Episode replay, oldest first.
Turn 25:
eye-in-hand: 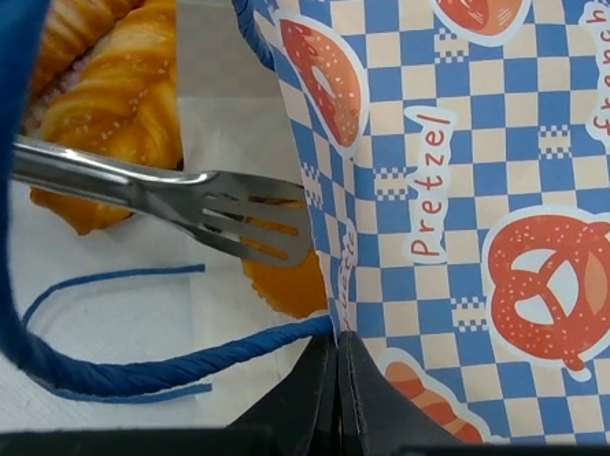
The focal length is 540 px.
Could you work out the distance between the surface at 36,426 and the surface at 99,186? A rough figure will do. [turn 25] About 7 inches
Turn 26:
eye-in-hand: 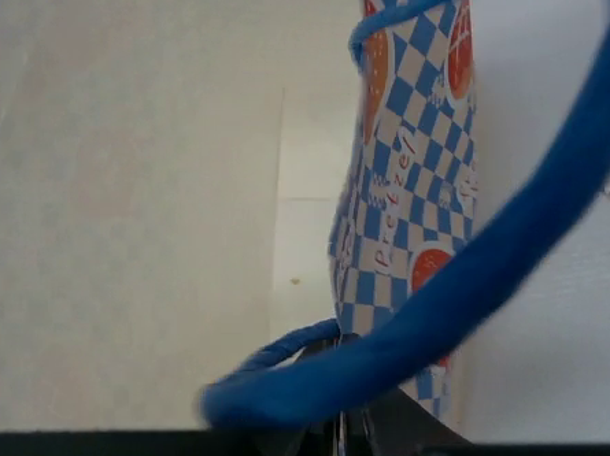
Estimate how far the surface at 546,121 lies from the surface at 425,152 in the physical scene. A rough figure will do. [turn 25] About 2 inches
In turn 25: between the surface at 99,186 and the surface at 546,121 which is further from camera The surface at 99,186
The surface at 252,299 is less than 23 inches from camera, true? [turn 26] Yes
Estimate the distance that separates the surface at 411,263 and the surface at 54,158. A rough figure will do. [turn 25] About 6 inches
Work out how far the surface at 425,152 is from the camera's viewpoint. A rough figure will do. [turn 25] About 8 inches
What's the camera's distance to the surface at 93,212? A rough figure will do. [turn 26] About 20 inches
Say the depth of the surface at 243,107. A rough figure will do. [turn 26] About 18 inches
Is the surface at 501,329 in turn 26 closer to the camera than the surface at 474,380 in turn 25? No
